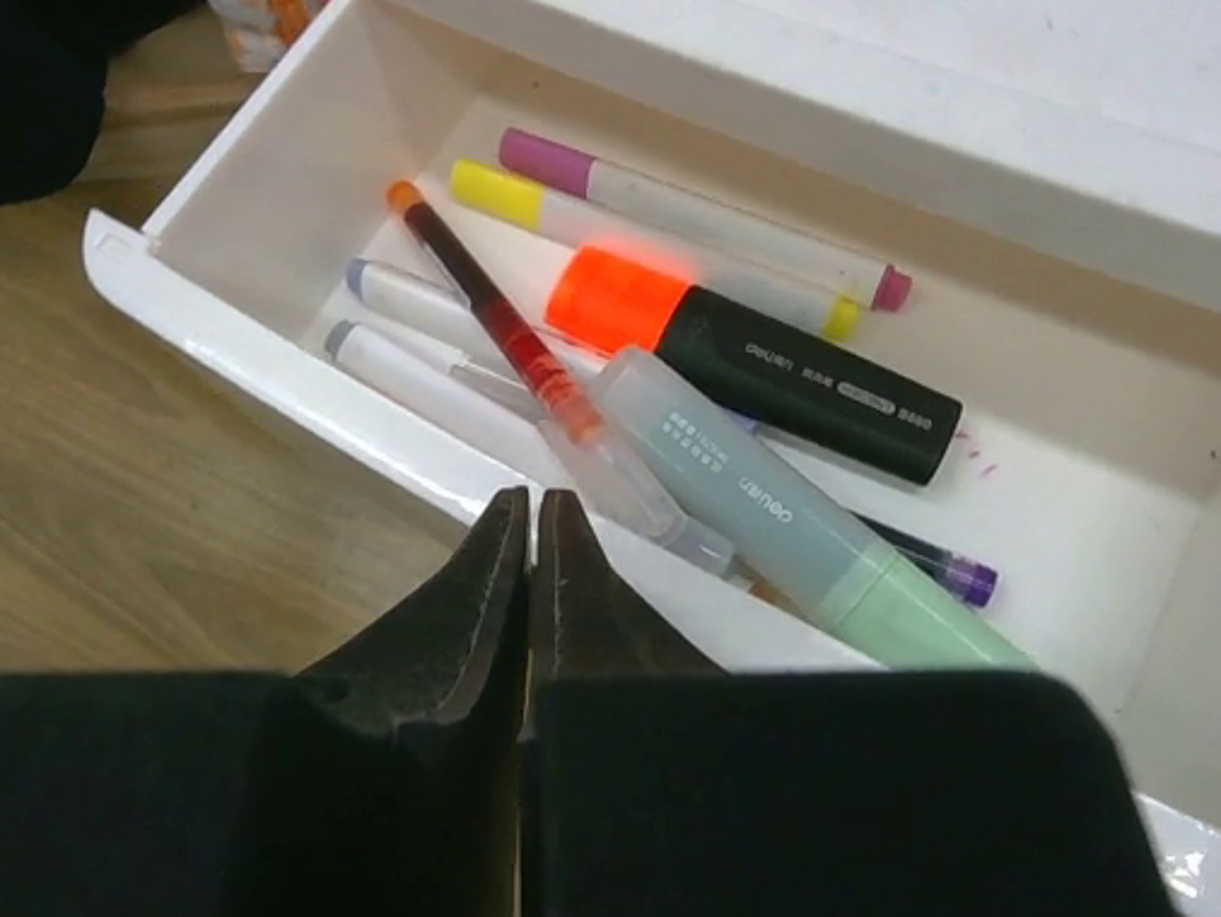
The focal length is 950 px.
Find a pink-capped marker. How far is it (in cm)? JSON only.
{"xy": [865, 278], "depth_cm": 24.4}
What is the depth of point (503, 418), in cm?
23.9
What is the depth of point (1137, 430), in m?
0.226
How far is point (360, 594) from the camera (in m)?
0.405
